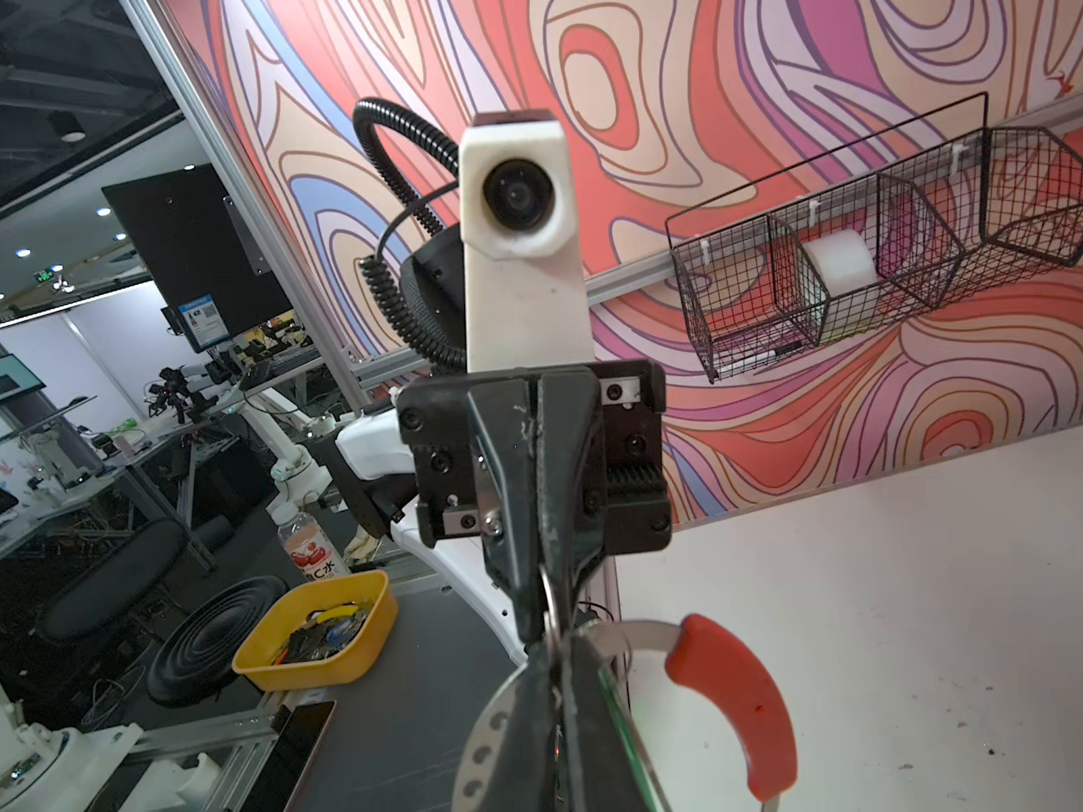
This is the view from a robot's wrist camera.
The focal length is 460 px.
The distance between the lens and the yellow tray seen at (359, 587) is 78.2 cm.
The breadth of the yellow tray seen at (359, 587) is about 25.6 cm.
